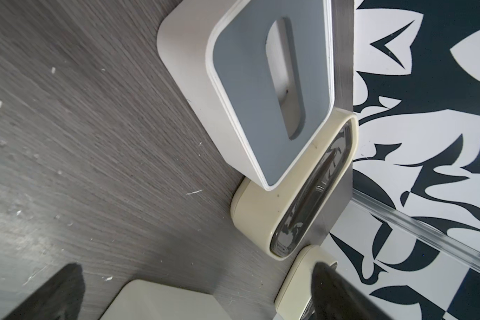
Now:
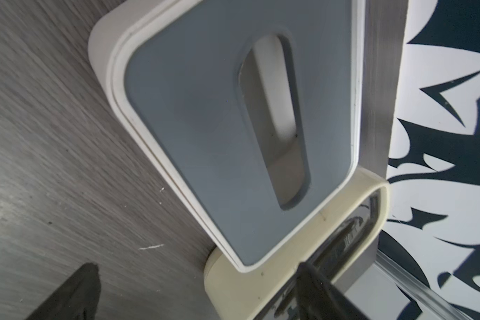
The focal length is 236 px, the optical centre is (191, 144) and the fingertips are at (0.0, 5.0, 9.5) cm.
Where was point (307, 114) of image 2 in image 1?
[301, 69]
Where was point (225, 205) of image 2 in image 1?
[259, 134]
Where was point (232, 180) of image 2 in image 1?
[262, 116]
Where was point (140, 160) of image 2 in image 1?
[186, 120]
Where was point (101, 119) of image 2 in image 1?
[162, 92]
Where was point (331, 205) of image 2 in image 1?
[319, 136]
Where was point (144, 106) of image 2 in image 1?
[221, 70]
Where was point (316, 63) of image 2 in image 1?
[305, 30]
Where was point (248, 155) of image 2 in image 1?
[270, 100]
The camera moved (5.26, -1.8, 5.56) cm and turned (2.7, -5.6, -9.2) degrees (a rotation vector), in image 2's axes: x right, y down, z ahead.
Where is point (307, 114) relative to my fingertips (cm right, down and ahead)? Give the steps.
Match in image 1: (301, 69)
Lens distortion: small
With the camera's turn undone = (301, 69) rotated by (-2.7, 5.6, 9.2) degrees = (339, 98)
Disparity in x = 339 - 307 = 32 px
Pixels from centre = 339 - 191 = 148 px
Depth = (focal length · move right - pixels from centre · move ahead) / disparity = (236 · 5.26 - 148 · 5.56) / 32 = (1241.36 - 822.88) / 32 = 418.48 / 32 = 13.1 cm
Right of the camera ≈ 6.4 cm
Down from the camera ≈ -1.5 cm
From the fingertips = (right, down, depth) - fingertips = (6.4, -1.5, 13.1) - (0.0, 5.0, 9.5) = (6.4, -6.5, 3.6) cm
Between the fingers? no
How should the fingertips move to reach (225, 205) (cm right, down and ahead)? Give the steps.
Match in image 1: (259, 134)
Lens distortion: small
With the camera's turn undone = (259, 134) rotated by (-2.7, 5.6, 9.2) degrees = (285, 158)
Disparity in x = 285 - 225 = 60 px
Pixels from centre = 285 - 191 = 94 px
Depth = (focal length · move right - pixels from centre · move ahead) / disparity = (236 · 5.26 - 94 · 5.56) / 60 = (1241.36 - 522.64) / 60 = 718.72 / 60 = 12.0 cm
Right of the camera ≈ 1.7 cm
Down from the camera ≈ 2.9 cm
From the fingertips = (right, down, depth) - fingertips = (1.7, 2.9, 12.0) - (0.0, 5.0, 9.5) = (1.7, -2.1, 2.5) cm
Between the fingers? no
